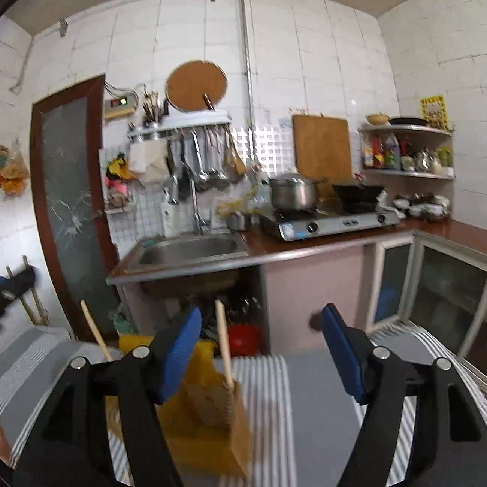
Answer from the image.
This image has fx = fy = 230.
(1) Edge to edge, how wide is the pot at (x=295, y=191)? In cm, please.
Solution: 23.2 cm
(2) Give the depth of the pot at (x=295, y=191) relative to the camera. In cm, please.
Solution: 103.9 cm
